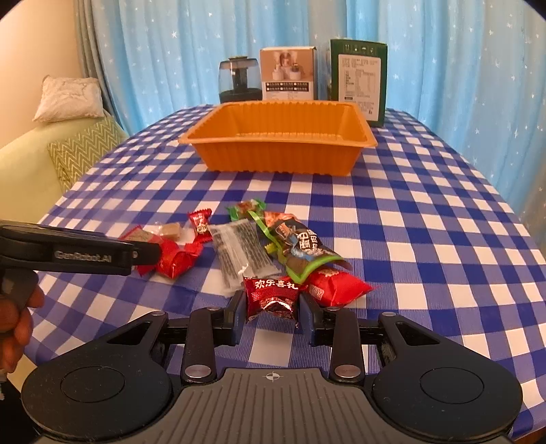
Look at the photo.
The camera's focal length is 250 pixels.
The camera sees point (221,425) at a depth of 4 centimeters.
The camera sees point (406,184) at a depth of 33 centimeters.
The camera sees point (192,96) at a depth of 103 centimeters.
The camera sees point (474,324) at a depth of 16 centimeters.
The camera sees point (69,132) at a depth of 92 centimeters.
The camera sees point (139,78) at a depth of 104 centimeters.
